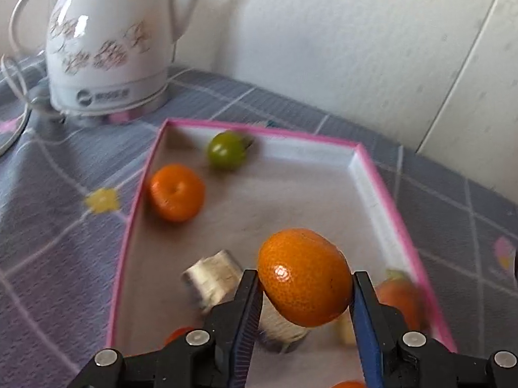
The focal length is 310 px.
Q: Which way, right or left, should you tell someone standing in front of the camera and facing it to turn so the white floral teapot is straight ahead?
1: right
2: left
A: 1
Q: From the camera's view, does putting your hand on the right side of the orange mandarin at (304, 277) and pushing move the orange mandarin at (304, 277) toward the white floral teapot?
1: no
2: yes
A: 2
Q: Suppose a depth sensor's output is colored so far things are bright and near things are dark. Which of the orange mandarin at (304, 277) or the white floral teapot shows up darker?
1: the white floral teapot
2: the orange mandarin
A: 2
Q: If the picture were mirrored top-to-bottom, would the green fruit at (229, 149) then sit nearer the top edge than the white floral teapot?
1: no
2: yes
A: 2
